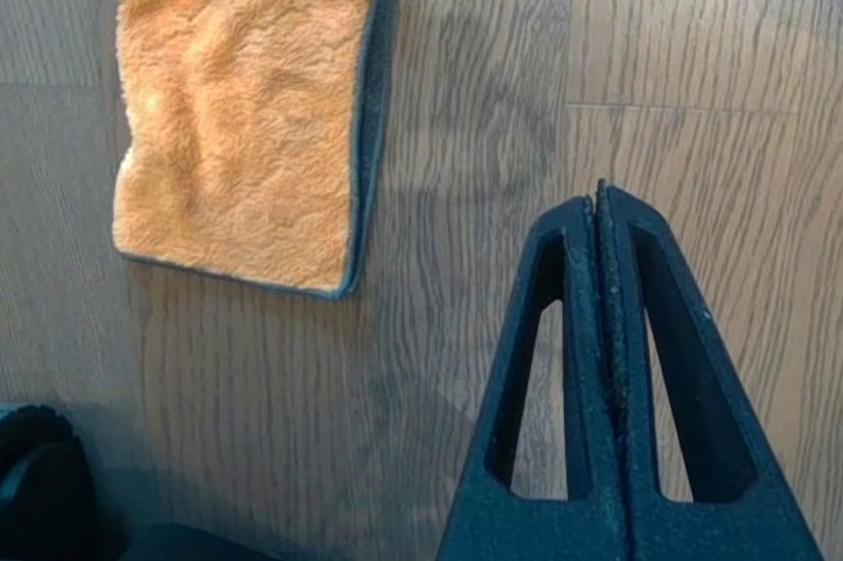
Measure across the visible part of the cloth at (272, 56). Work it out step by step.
True size ≈ 14.0 cm
Edges: (118, 37), (386, 71)
Size in pixels = √((386 - 118)² + (71 - 37)²) = 270 px
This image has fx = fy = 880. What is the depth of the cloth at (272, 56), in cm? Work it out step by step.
Distance = focal length × true size / size in pixels = 880 × 14.0 / 270 = 45.6 cm
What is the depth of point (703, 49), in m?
0.455
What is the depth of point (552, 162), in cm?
48.0
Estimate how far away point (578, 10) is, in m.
0.450
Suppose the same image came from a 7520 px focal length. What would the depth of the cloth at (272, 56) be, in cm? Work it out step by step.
Distance = focal length × true size / size in pixels = 7520 × 14.0 / 270 = 389.9 cm
